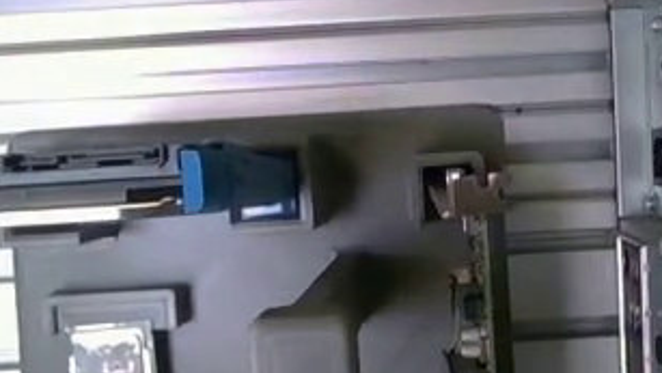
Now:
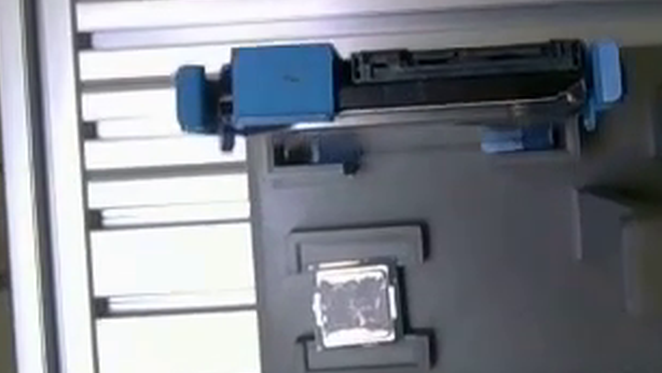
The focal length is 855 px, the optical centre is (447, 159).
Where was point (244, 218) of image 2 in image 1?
[10, 278]
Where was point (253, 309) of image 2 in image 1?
[18, 369]
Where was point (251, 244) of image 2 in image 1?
[15, 305]
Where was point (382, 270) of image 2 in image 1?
[136, 334]
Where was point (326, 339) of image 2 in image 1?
out of view
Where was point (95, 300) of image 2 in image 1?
out of view
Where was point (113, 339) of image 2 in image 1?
out of view
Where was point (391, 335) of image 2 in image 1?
out of view
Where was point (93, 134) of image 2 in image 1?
out of view
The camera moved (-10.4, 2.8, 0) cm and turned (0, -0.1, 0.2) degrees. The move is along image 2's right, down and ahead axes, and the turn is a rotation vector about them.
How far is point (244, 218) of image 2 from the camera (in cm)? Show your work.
Match in image 1: (10, 278)
Lens distortion: small
Corrected for the turn = (10, 278) rotated by (0, 0.1, -0.2) degrees = (12, 279)
Parallax in x = 12 - 244 = -232 px
Pixels from centre = 12 - 447 = -435 px
Depth = (focal length · move right - pixels from centre · move ahead) / parallax = (855 · (-10.4) - (-435) · 0) / (-232) = (-8892 - 0) / (-232) = -8892 / (-232) = 38.3 cm
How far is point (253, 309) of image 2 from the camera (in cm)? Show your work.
Match in image 1: (18, 369)
Lens distortion: small
Corrected for the turn = (18, 369) rotated by (0, 0.1, -0.2) degrees = (21, 370)
Parallax in x = 21 - 253 = -232 px
Pixels from centre = 21 - 447 = -426 px
Depth = (focal length · move right - pixels from centre · move ahead) / parallax = (855 · (-10.4) - (-426) · 0) / (-232) = (-8892 - 0) / (-232) = -8892 / (-232) = 38.3 cm
